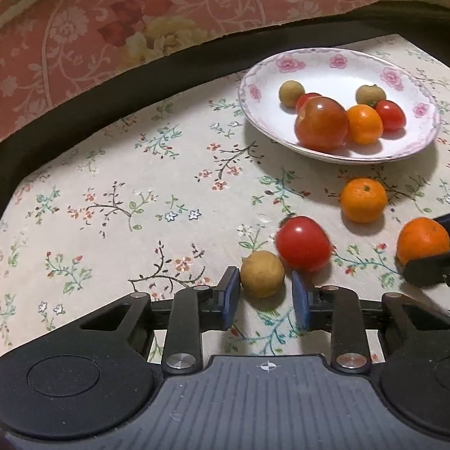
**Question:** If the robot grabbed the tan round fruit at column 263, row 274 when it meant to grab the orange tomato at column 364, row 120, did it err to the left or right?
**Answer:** Left.

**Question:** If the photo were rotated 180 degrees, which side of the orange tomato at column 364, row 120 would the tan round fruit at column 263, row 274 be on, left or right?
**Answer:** Right.

